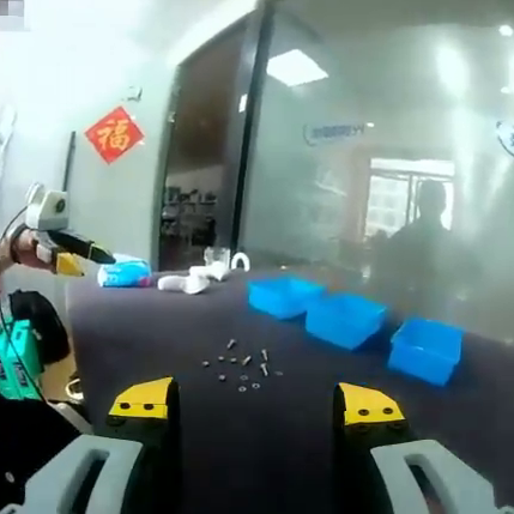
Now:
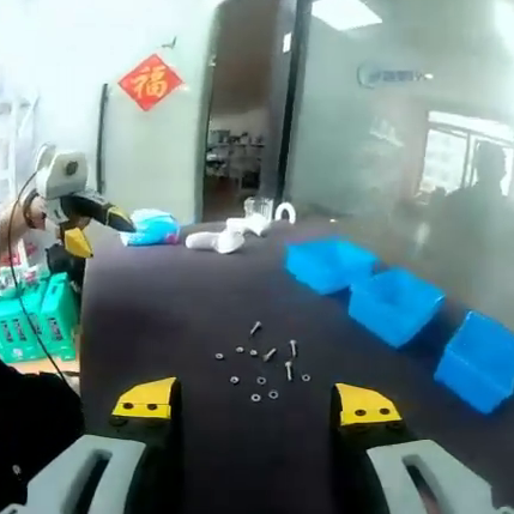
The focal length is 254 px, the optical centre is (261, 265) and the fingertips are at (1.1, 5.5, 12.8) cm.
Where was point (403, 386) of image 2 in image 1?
[364, 377]
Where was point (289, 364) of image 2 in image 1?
[264, 365]
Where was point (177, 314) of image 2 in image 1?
[159, 339]
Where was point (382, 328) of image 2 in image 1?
[337, 337]
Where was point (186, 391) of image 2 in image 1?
[182, 391]
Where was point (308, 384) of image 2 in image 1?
[282, 377]
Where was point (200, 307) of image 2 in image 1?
[180, 331]
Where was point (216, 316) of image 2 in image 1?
[195, 338]
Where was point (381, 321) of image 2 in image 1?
[335, 332]
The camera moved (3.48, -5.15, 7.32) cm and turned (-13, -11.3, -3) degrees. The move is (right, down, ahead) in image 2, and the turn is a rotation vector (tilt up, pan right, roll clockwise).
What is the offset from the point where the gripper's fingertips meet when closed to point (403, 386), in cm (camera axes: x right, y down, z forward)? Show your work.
Same point in image 1: (364, 377)
Lens distortion: too large to triangulate
Depth ≈ 25.2 cm
Right of the camera ≈ 17.4 cm
Down from the camera ≈ 15.0 cm
From the fingertips = (right, down, depth) − fingertips = (17.4, 15.0, 25.2) − (1.1, 5.5, 12.8) = (16.3, 9.5, 12.4) cm
If I closed now, would that point be between the fingertips? no
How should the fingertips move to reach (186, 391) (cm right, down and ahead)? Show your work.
Same point in image 1: (182, 391)
Lens distortion: large, but it has little effect on this depth
Without the rotation = (182, 391) rotated by (13, 11.3, 3) degrees = (234, 319)
Shift in y = 319 − 391 = -72 px
Pixels from centre = 319 − 265 = 54 px
Depth = (focal length × move down − pixels from centre × move ahead) / shift = (254 × (-5.15) − 54 × 7.32) / (-72) = (-1308.1 − 395.28) / (-72) = -1703.38 / (-72) = 23.7 cm
Right of the camera ≈ -8.0 cm
Down from the camera ≈ 13.4 cm
From the fingertips = (right, down, depth) − fingertips = (-8.0, 13.4, 23.7) − (1.1, 5.5, 12.8) = (-9.1, 7.9, 10.9) cm
If I closed now, would that point be between the fingertips? no
